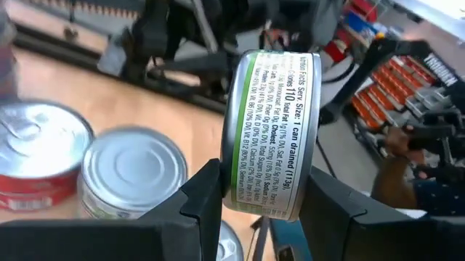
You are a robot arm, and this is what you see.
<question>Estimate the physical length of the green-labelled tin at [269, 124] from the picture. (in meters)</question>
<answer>0.071</answer>
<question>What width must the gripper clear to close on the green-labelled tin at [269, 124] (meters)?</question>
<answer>0.034</answer>
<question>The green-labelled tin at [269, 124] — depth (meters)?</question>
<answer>0.088</answer>
